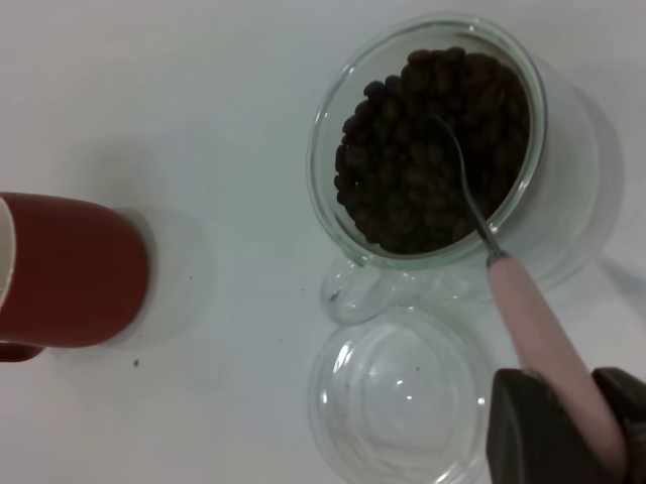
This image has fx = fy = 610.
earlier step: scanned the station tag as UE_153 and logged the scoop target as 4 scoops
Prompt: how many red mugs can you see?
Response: just one

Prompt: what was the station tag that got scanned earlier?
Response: the station tag was UE_153.

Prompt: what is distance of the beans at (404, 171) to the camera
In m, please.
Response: about 0.219 m

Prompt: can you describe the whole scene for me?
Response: it's a view down onto a white surface with a clear glass container of dark brown beans near the top and a red mug partly cut off at the left edge. a round clear glass or plastic piece sits below the container. a black gripper at the bottom right holds a pink-handled utensil whose metal end reaches into the beans.

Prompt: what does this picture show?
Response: a gripper holding a pink-handled utensil in a clear glass container of dark brown beans, with a red mug off to the left.

